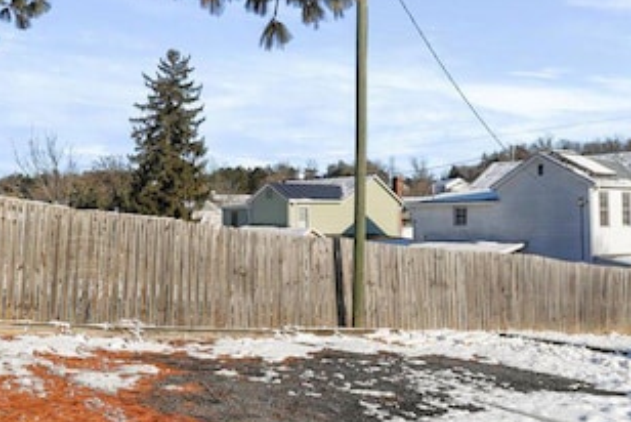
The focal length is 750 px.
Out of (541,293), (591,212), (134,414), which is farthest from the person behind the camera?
(591,212)

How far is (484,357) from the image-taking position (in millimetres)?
11756

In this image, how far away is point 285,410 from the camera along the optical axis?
266 inches

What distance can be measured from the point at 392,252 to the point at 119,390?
8.39 metres

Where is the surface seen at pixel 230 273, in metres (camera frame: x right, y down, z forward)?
(-1.38, 1.00, 11.89)

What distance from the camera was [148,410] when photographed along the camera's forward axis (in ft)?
20.1

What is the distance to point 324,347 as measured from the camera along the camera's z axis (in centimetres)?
1136

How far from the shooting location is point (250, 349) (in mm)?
10356

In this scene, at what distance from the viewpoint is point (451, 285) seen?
51.4ft

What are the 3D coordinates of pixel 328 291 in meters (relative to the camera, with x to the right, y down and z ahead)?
(0.21, 1.44, 13.38)

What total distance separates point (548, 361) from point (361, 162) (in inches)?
180

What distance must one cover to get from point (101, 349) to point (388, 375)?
3.53 meters

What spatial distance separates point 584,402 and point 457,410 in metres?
1.67

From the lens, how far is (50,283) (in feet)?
32.0

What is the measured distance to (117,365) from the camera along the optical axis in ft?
26.5

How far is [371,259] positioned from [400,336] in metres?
1.63

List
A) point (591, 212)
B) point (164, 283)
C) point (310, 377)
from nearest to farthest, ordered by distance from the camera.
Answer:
point (310, 377)
point (164, 283)
point (591, 212)

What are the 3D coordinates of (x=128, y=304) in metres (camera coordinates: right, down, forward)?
(-2.72, 1.35, 10.61)

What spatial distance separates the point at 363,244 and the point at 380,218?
30.4m

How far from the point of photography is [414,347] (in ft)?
40.7

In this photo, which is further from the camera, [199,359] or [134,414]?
[199,359]

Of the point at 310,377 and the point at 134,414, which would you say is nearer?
the point at 134,414

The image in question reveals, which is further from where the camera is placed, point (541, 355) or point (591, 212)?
point (591, 212)
